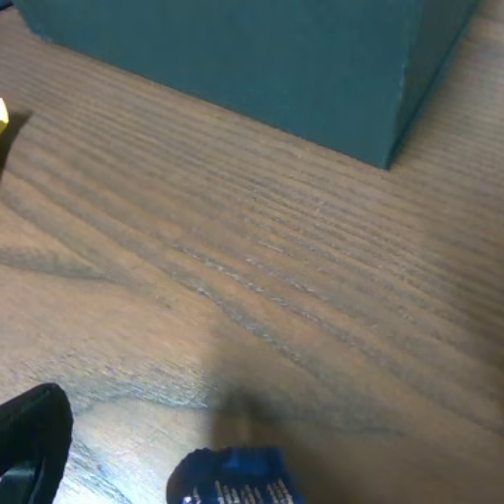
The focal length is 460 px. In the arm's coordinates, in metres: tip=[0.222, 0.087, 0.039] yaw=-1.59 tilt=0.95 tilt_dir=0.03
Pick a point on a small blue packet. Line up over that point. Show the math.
Small blue packet: pixel (231, 475)
Going straight down, the gripper lands at: (296, 445)
Offset right in the picture ≈ -0.017 m
Offset up in the picture ≈ -0.009 m
Picture right, in the arm's axes = (cos(yaw), sin(yaw)) = (cos(-1.59), sin(-1.59)) = (-0.019, -1.000)
Picture up, in the arm's axes = (-sin(yaw), cos(yaw)) = (1.000, -0.019)
Move = offset right × picture right + offset up × picture up = -0.017 × (-0.019, -1.000) + (-0.009) × (1.000, -0.019) = (-0.009, 0.017) m
Goal = tip + move = (0.222, 0.087) + (-0.009, 0.017) = (0.213, 0.104) m
Length of the move = √((-0.009)² + 0.017²) = 0.019 m
Lined up before the move (within 0.02 m)? 0.019 < 0.02, so yes
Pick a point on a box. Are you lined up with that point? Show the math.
Box: pixel (325, 67)
Going straight down, the gripper lands at: (296, 445)
Offset right in the picture ≈ 0.012 m
Offset up in the picture ≈ 0.113 m
Picture right, in the arm's axes = (cos(yaw), sin(yaw)) = (cos(-1.59), sin(-1.59)) = (-0.019, -1.000)
Picture up, in the arm's axes = (-sin(yaw), cos(yaw)) = (1.000, -0.019)
Move = offset right × picture right + offset up × picture up = 0.012 × (-0.019, -1.000) + 0.113 × (1.000, -0.019) = (0.113, -0.014) m
Goal = tip + move = (0.222, 0.087) + (0.113, -0.014) = (0.335, 0.073) m
Length of the move = √(0.113² + (-0.014)²) = 0.114 m
Lined up (within 0.02 m)? 0.114 ≥ 0.02, so no
